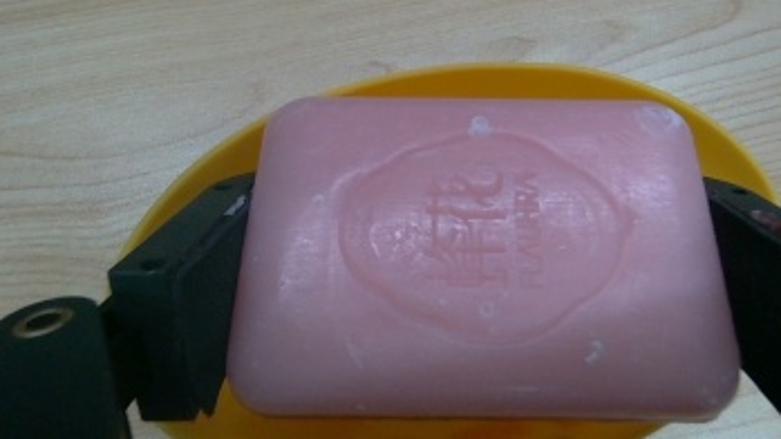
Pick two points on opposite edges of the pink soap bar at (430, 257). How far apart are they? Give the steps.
Physical span ≈ 7.5 cm
Endpoints: (245, 256), (718, 260)
Span in the image = √((718 − 245)² + (260 − 256)²) = 473 px
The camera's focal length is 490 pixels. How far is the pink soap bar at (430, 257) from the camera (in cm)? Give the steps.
Distance from the camera = focal length × physical span ÷ span in the image = 490 × 7.5 ÷ 473 = 7.8 cm
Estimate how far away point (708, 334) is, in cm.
7.2
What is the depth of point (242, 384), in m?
0.071
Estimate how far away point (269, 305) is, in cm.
7.2
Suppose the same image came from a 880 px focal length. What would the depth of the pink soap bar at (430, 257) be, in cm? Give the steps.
Distance from the camera = focal length × physical span ÷ span in the image = 880 × 7.5 ÷ 473 = 14.0 cm
